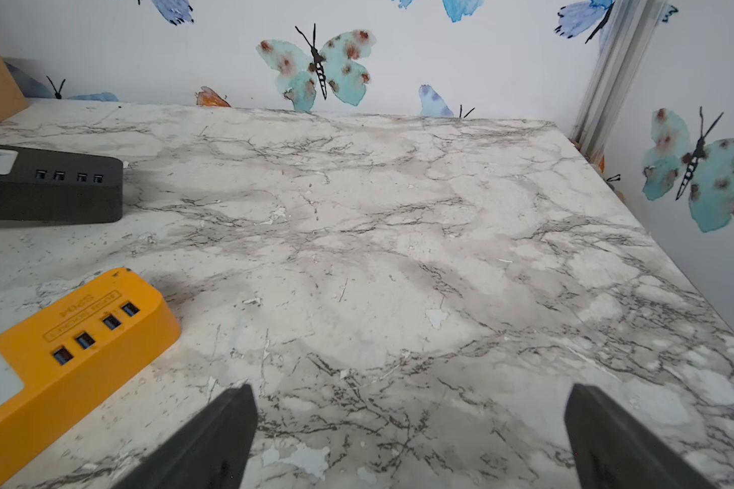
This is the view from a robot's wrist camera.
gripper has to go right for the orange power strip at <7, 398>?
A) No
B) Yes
A)
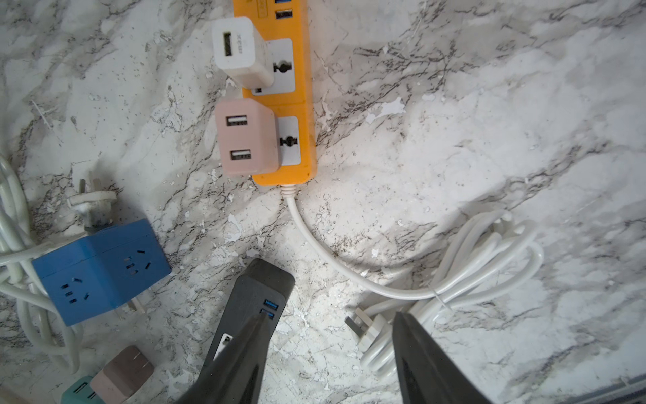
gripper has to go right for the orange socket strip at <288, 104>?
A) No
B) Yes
A)
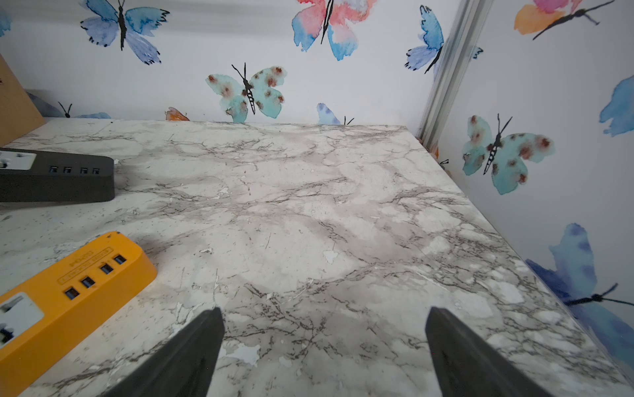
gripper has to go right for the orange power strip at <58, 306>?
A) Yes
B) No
B)
